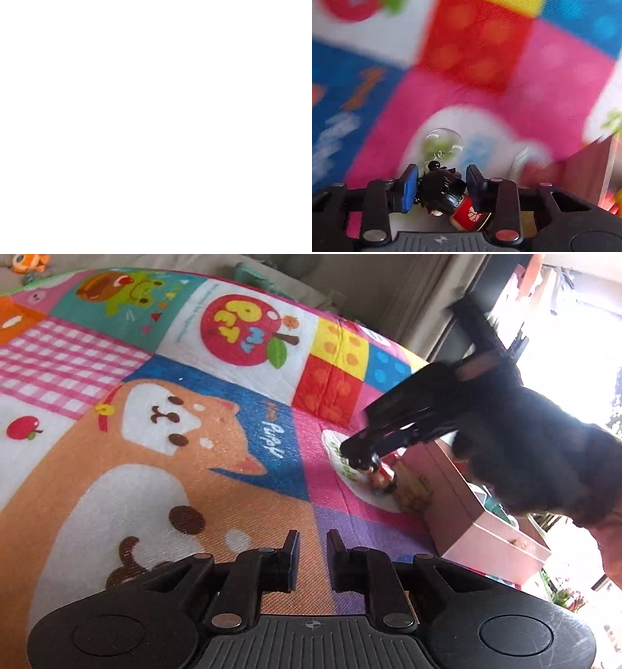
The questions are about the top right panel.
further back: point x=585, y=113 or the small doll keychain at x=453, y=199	point x=585, y=113
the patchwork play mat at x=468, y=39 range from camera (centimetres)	20.6
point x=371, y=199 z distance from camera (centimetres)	7.3
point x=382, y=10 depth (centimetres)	20.1
